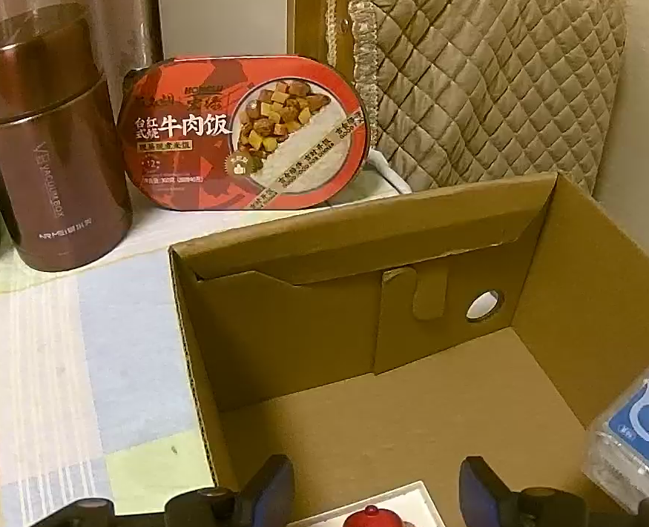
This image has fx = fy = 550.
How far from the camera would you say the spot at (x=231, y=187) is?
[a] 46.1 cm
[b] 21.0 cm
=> [a]
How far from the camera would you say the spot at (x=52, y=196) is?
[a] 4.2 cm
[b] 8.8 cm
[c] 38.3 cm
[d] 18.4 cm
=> [c]
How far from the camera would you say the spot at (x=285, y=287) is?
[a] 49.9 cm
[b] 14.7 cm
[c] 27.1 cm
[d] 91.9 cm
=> [c]
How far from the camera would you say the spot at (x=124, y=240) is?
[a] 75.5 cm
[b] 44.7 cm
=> [b]
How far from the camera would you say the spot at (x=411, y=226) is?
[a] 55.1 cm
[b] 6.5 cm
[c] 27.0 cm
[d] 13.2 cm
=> [c]
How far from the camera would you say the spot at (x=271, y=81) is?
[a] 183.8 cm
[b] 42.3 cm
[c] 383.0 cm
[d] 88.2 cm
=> [b]
